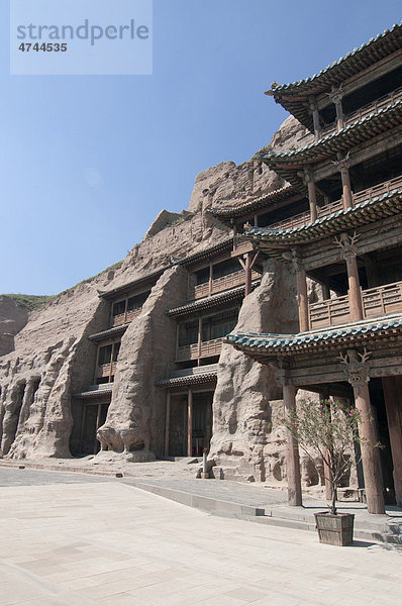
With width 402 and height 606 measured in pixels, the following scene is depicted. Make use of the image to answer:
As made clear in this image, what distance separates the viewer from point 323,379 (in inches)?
440

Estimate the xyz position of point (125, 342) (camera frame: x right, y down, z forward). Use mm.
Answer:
(-4839, 2565, 26266)

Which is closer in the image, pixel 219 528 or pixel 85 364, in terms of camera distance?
pixel 219 528

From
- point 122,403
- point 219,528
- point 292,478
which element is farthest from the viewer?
point 122,403

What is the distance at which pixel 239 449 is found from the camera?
17.0 meters

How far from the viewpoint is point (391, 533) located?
767 centimetres

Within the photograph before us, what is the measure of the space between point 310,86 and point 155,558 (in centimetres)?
1598

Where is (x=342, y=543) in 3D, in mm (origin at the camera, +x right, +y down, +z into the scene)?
(2452, 4163, 7059)

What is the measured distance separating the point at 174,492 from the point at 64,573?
7.41m

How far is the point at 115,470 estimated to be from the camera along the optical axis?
19.8 metres

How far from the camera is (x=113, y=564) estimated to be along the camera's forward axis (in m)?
5.48

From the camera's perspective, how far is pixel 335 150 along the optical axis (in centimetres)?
1393

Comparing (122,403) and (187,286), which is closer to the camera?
(122,403)

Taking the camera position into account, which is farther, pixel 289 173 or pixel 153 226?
pixel 153 226

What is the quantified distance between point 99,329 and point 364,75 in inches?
986

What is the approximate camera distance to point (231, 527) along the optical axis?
862 centimetres

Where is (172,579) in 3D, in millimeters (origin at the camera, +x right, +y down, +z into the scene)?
(-345, 3310, 4895)

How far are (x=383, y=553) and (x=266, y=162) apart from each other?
1237cm

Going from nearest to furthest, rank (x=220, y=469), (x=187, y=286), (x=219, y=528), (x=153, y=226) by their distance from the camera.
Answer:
1. (x=219, y=528)
2. (x=220, y=469)
3. (x=187, y=286)
4. (x=153, y=226)

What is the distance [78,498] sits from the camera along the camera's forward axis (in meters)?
11.7

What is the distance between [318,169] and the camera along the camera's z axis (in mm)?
14641

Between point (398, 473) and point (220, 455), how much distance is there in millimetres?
8164

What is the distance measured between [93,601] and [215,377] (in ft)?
57.1
